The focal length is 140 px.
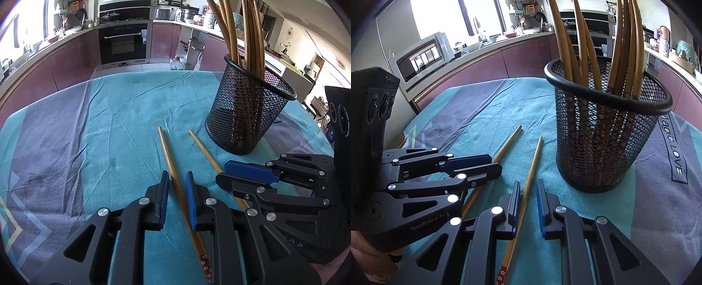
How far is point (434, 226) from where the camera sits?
5.6 cm

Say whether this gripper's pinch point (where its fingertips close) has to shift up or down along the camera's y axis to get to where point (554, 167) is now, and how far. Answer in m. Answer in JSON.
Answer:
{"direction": "up", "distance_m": 0.021}

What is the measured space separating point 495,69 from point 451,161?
0.879 meters

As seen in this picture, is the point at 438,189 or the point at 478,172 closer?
the point at 438,189

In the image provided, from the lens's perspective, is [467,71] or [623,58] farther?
[467,71]

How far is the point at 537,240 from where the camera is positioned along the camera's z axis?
9.0cm

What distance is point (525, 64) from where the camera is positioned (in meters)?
1.088

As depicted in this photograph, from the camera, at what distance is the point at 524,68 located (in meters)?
1.093

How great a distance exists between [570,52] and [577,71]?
0.015 m

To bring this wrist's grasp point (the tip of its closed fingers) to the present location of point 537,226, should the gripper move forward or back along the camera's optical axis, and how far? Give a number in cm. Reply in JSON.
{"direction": "back", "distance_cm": 3.2}

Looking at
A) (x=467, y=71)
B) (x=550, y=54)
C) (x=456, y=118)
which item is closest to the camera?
(x=456, y=118)

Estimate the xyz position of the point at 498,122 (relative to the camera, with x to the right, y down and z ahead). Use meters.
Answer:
(-0.043, -0.042, 0.189)

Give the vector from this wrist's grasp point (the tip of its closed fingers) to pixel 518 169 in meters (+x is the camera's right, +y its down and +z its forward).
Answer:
(-0.010, -0.018, 0.005)

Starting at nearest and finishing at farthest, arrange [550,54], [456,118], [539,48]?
1. [456,118]
2. [539,48]
3. [550,54]

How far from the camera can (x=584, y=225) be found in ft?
0.205

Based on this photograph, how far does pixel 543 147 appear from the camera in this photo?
0.147 metres

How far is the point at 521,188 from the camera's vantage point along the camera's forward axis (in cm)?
12.1

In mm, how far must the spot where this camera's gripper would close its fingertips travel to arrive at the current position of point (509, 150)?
51

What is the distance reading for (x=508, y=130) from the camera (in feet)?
0.573

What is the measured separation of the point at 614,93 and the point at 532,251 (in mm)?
138

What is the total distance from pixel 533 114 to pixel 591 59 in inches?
4.61

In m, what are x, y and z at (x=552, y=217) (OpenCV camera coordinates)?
(0.015, 0.038, 0.072)

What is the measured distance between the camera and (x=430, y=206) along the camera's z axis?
0.205 feet

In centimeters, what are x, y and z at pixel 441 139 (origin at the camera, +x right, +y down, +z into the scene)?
(-14.7, -2.2, 19.6)

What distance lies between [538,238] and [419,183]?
98mm

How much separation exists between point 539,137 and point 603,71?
100 mm

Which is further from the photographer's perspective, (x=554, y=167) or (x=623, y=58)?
(x=554, y=167)
